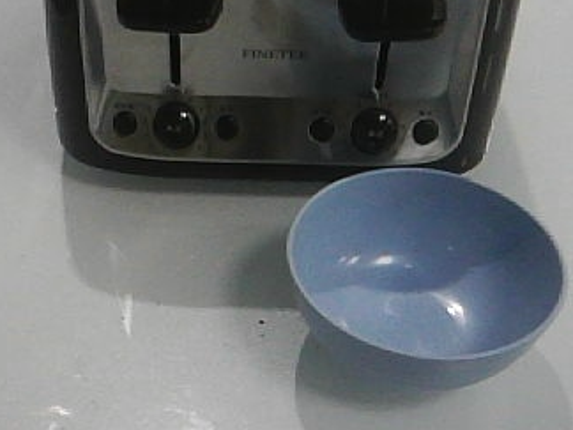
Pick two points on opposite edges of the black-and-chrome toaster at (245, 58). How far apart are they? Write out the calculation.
Actual size ≈ 25.1 cm
Opposite edges: (52, 58), (504, 58)
Size in the image = 504 - 52 = 452 px
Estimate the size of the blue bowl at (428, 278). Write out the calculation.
Actual size ≈ 13.1 cm
Opposite edges: (294, 278), (563, 278)
Size in the image = 563 - 294 = 269 px
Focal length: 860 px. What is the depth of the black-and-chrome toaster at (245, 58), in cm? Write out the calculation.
Distance = focal length * actual size / size in the image = 860 * 25.1 / 452 = 47.8 cm
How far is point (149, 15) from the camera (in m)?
0.449
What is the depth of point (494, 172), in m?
0.559
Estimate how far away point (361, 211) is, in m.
0.472
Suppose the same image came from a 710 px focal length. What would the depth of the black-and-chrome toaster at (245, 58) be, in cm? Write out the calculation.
Distance = focal length * actual size / size in the image = 710 * 25.1 / 452 = 39.4 cm
